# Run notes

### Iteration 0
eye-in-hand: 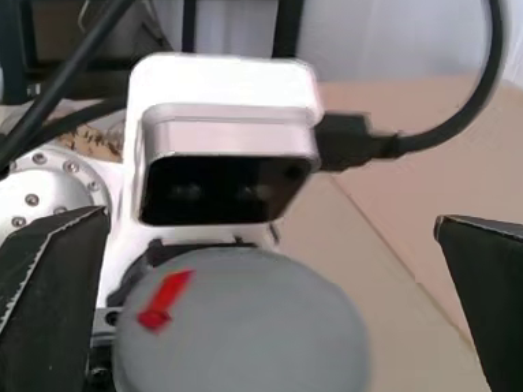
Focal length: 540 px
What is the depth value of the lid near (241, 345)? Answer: 11.0 cm
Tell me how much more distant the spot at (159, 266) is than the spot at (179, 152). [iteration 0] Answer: 2.3 cm

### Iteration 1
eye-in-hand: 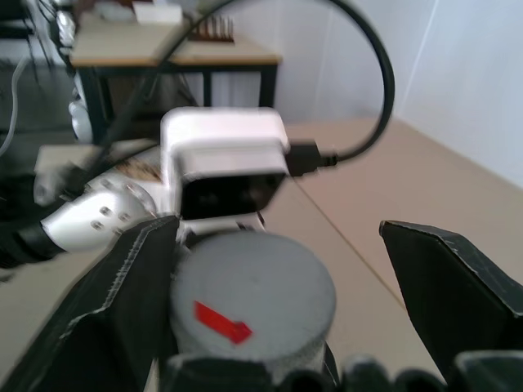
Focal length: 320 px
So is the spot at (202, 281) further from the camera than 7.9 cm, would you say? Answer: yes
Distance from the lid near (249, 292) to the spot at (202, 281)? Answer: 1.5 cm
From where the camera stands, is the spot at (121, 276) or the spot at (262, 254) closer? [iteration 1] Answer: the spot at (121, 276)
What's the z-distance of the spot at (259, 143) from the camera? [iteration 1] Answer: 12.5 cm
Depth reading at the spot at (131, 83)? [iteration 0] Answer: 13.5 cm
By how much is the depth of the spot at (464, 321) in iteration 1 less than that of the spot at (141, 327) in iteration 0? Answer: 5.1 cm
